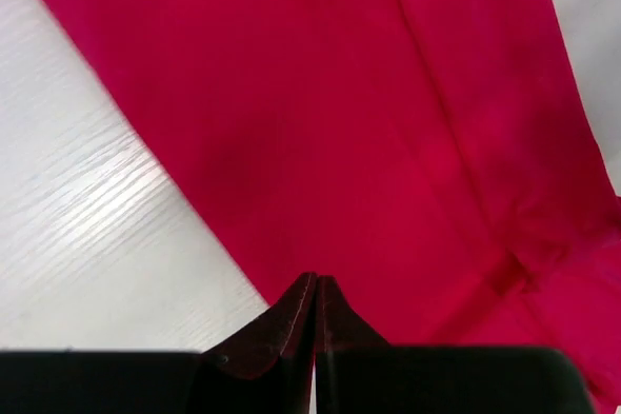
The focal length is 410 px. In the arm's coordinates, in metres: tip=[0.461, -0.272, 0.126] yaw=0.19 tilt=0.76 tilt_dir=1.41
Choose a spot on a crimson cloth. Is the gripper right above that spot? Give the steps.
Crimson cloth: at (382, 133)
Where the gripper would land: (274, 238)
Gap right in the picture ≈ 0.061 m
Gap up in the picture ≈ 0.059 m
Picture right, in the arm's axes = (cos(yaw), sin(yaw)) = (cos(0.19), sin(0.19)) = (0.982, 0.189)
Picture up, in the arm's axes = (-sin(yaw), cos(yaw)) = (-0.189, 0.982)
Move = gap right · picture right + gap up · picture up = 0.061 · (0.982, 0.189) + 0.059 · (-0.189, 0.982) = (0.049, 0.069) m
New position = tip + move = (0.461, -0.272) + (0.049, 0.069) = (0.510, -0.203) m
Distance to move = √(0.049² + 0.069²) = 0.085 m
Lined up (within 0.02 m)? 0.085 ≥ 0.02, so no
